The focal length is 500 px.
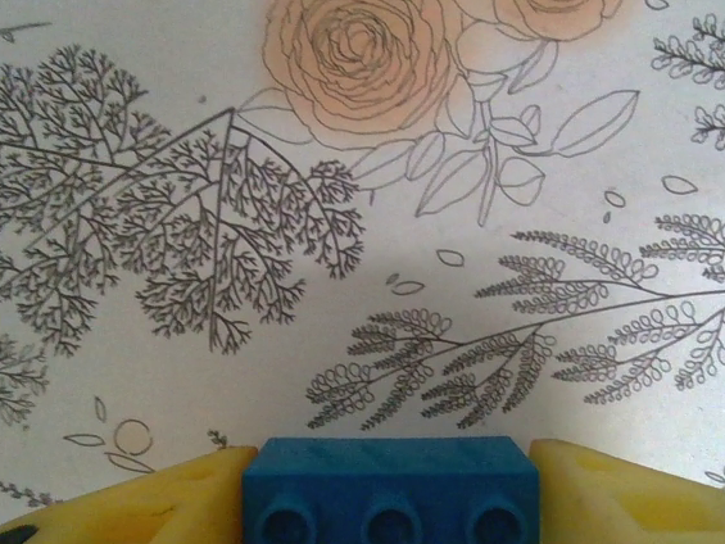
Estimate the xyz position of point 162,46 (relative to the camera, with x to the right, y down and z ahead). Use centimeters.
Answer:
(-4.0, -4.5, 10.2)

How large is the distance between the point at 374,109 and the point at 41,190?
0.224 feet

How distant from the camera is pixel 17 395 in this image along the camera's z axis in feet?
0.331

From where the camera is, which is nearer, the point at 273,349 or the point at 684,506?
the point at 684,506

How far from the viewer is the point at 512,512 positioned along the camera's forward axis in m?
0.076

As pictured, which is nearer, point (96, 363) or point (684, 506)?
point (684, 506)

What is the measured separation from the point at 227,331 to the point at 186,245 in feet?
0.062

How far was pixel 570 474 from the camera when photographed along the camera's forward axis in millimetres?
74

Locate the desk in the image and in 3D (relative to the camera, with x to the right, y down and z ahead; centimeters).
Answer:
[357, 234], at (-0.1, -0.7, 9.9)

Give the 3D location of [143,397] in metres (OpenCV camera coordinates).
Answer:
(-0.043, 0.025, 0.100)

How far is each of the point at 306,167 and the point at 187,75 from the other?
30 mm

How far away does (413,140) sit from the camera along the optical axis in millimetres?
99

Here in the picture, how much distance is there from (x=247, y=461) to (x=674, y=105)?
10.6 cm

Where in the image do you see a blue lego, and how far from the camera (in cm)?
[388,522], 7.9 cm

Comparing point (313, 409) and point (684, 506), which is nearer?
point (684, 506)

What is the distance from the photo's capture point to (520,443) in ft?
0.313

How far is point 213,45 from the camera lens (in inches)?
4.00

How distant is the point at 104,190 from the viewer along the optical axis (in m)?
0.102

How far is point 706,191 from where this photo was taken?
96 millimetres
